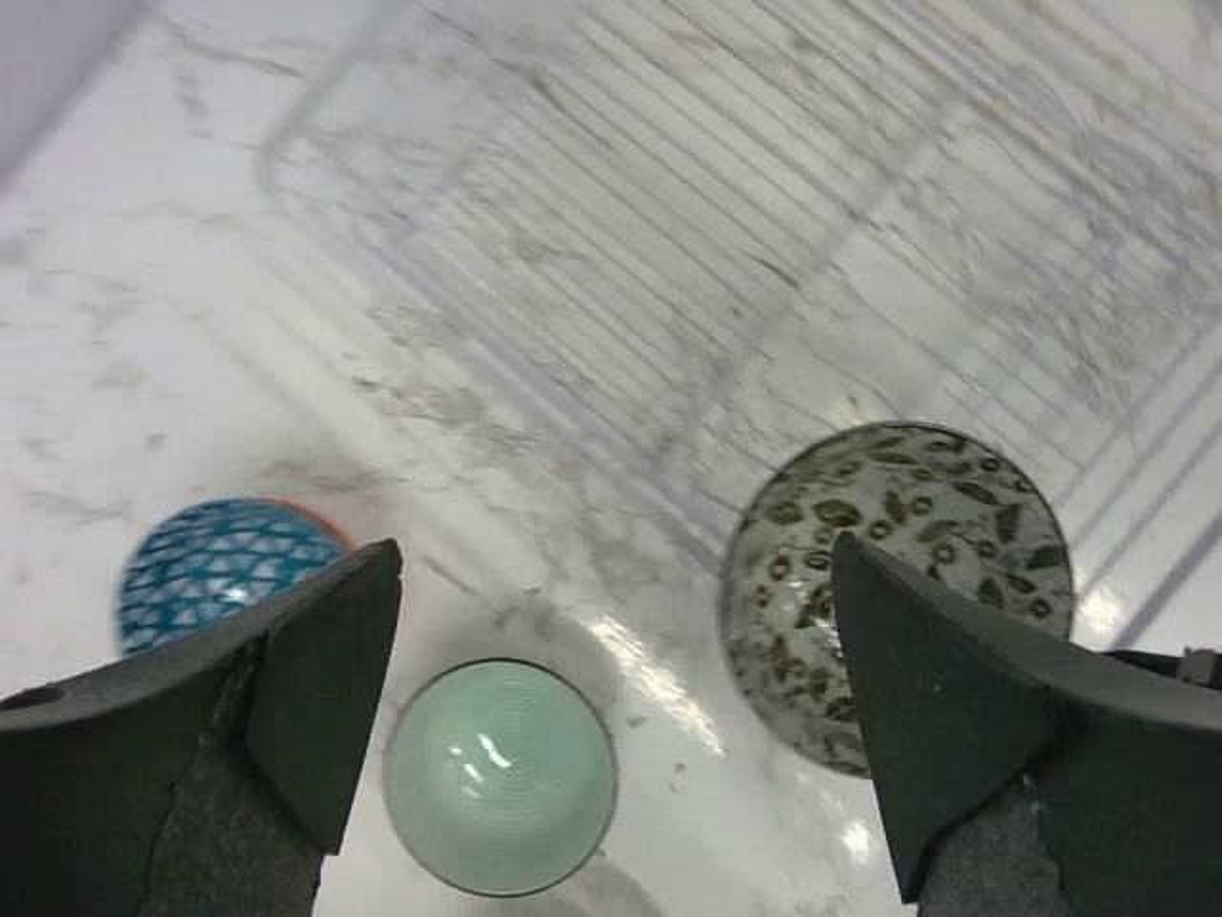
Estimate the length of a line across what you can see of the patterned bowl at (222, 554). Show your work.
True size ~ 10.1 cm
Edges: (116, 604), (310, 514)
Size in the image = sqrt((310 - 116)**2 + (604 - 514)**2) = 214 px
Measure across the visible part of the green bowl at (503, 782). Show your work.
True size ~ 11.0 cm
Edges: (386, 778), (615, 778)
Size in the image = 615 - 386 = 229 px
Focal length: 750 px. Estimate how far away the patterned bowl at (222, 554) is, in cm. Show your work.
Distance = focal length * true size / size in the image = 750 * 10.1 / 214 = 35.4 cm
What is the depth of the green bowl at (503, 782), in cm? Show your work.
Distance = focal length * true size / size in the image = 750 * 11.0 / 229 = 36.0 cm
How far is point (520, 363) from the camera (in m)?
0.419
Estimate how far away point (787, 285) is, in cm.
41.1
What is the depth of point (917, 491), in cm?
25.8
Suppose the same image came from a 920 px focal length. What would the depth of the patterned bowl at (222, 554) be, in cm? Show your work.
Distance = focal length * true size / size in the image = 920 * 10.1 / 214 = 43.4 cm
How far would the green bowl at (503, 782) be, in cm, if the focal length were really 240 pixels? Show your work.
Distance = focal length * true size / size in the image = 240 * 11.0 / 229 = 11.5 cm
